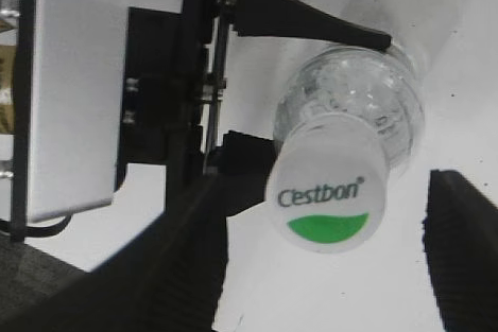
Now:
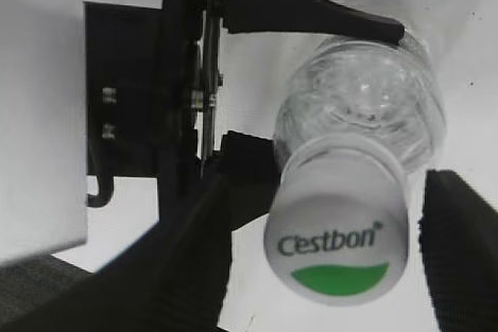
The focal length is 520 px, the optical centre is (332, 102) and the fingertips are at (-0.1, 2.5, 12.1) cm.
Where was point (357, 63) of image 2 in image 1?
[348, 64]
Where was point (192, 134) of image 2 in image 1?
[198, 129]
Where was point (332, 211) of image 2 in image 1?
[324, 168]
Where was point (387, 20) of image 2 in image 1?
[376, 31]
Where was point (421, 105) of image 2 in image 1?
[404, 107]
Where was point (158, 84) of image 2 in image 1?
[175, 77]
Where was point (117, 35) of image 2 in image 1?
[142, 34]
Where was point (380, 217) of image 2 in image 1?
[363, 173]
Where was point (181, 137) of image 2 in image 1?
[189, 128]
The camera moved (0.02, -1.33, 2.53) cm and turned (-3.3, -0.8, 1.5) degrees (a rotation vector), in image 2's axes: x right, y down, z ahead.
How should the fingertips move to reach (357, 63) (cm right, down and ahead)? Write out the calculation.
Same point in image 1: (348, 64)
Lens distortion: small
Corrected for the turn = (348, 64) rotated by (3.3, 0.8, -1.5) degrees = (354, 33)
Parallax in y = 33 - 63 = -30 px
Pixels from centre = 33 - 102 = -69 px
Depth = (focal length · move down - pixels from centre · move ahead) / parallax = (520 · (-1.33) - (-69) · 2.53) / (-30) = (-691.6 - (-174.57)) / (-30) = -517.03 / (-30) = 17.2 cm
Right of the camera = (x - centre x) · depth / focal length = (357 - 332) · 17.2 / 520 = 0.8 cm
Down from the camera = (y - centre y) · depth / focal length = (63 - 102) · 17.2 / 520 = -1.3 cm
From the fingertips = (right, down, depth) - fingertips = (0.8, -1.3, 17.2) - (-0.1, 2.5, 12.1) = (0.9, -3.8, 5.1) cm
If I closed now, would that point be between the fingertips? no
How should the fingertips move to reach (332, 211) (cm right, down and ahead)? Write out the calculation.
Same point in image 1: (324, 168)
Lens distortion: small
Corrected for the turn = (324, 168) rotated by (3.3, 0.8, -1.5) degrees = (333, 138)
Parallax in y = 138 - 211 = -73 px
Pixels from centre = 138 - 102 = 36 px
Depth = (focal length · move down - pixels from centre · move ahead) / parallax = (520 · (-1.33) - 36 · 2.53) / (-73) = (-691.6 - 91.08) / (-73) = -782.68 / (-73) = 10.7 cm
Right of the camera = (x - centre x) · depth / focal length = (332 - 332) · 10.7 / 520 = 0.0 cm
Down from the camera = (y - centre y) · depth / focal length = (211 - 102) · 10.7 / 520 = 2.2 cm
From the fingertips = (right, down, depth) - fingertips = (0.0, 2.2, 10.7) - (-0.1, 2.5, 12.1) = (0.1, -0.3, -1.4) cm
If I closed now, would that point be between the fingertips? yes
